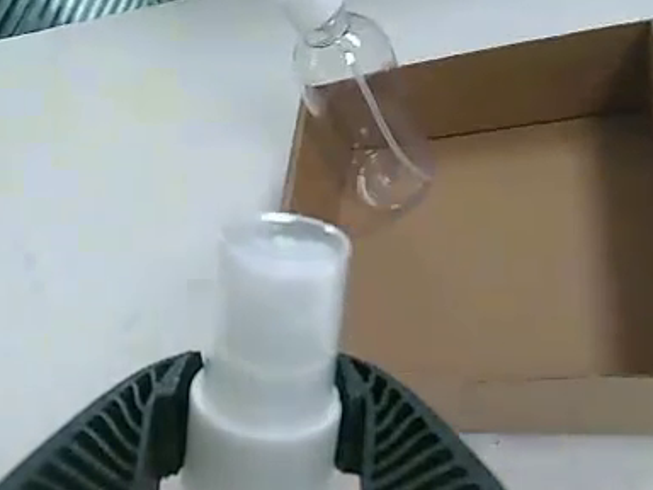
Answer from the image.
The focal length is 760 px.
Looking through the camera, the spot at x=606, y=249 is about 33.1 cm away.
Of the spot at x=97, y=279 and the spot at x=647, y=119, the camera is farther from the spot at x=97, y=279.
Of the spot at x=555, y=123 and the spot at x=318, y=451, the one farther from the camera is the spot at x=555, y=123.
